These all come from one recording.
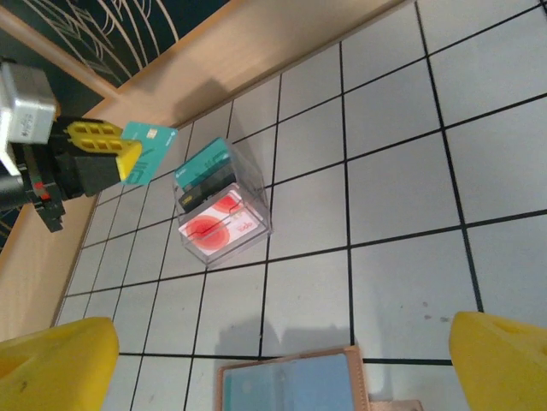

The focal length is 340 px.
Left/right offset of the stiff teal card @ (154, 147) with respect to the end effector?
It's 126 mm left.
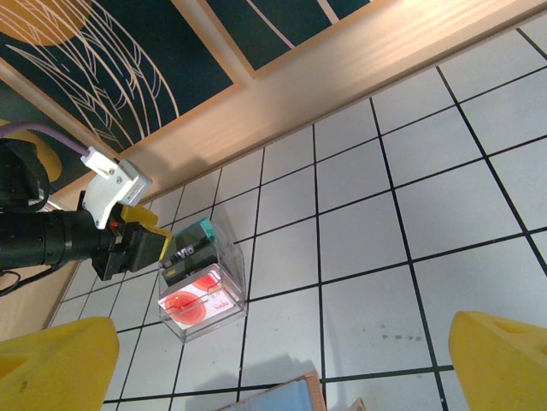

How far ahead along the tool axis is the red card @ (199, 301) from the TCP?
Close to 255 mm.
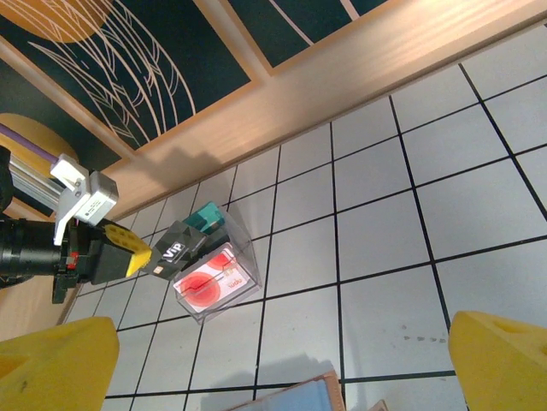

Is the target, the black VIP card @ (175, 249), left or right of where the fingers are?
Left.
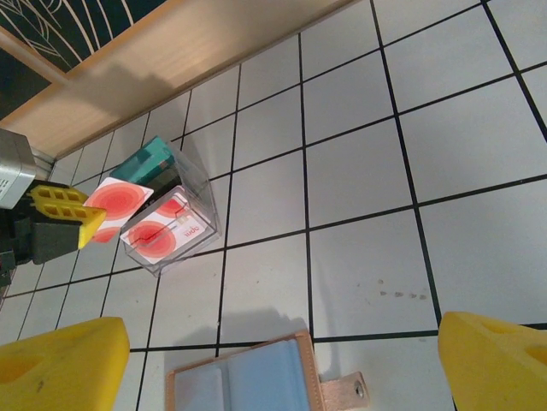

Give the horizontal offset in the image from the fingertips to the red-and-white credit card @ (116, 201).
It comes to 153 mm left.
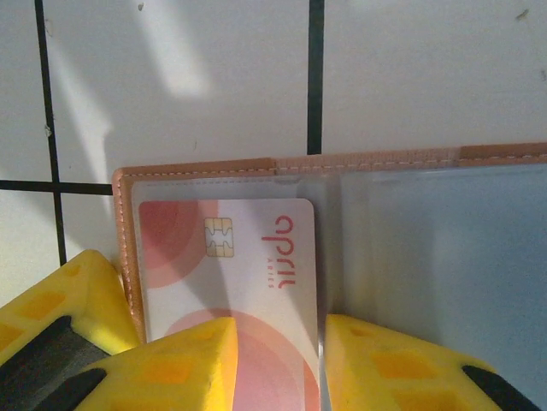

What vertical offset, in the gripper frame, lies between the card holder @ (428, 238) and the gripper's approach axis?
29 mm up.
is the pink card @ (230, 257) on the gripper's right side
no
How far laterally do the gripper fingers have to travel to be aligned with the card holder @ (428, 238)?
It comes to 36 mm right.
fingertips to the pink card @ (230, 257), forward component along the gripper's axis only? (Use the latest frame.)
12 mm in the pointing direction.
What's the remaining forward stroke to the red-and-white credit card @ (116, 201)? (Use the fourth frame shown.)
Something like 224 mm.
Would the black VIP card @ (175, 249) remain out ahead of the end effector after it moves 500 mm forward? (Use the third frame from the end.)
no
